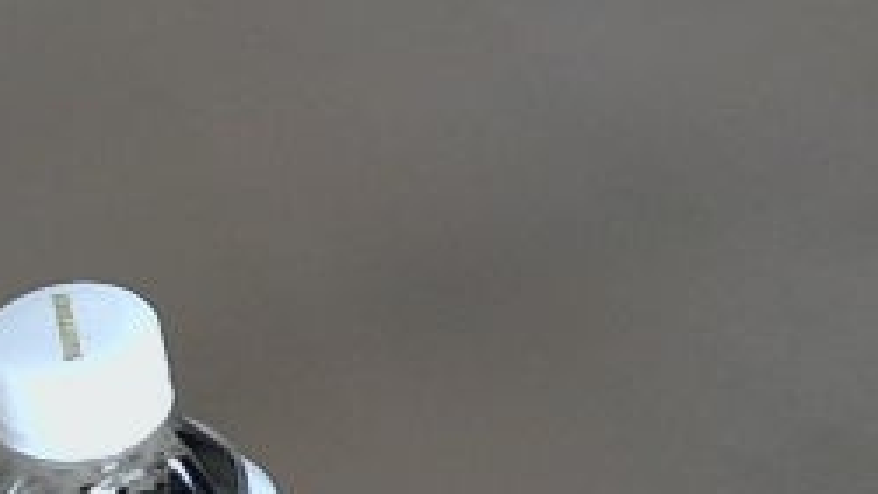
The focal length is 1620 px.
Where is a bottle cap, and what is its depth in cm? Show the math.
Position in the image: (71, 355)
Opposite edges: (61, 284), (90, 461)
Span in pixels = √((90 − 61)² + (461 − 284)²) = 179 px
True span ≈ 3.0 cm
Depth = focal length × true span ÷ span in pixels = 1620 × 3.0 ÷ 179 = 27.2 cm
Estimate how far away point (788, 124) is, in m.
0.68
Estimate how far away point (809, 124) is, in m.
0.67
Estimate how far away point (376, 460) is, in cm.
56.1
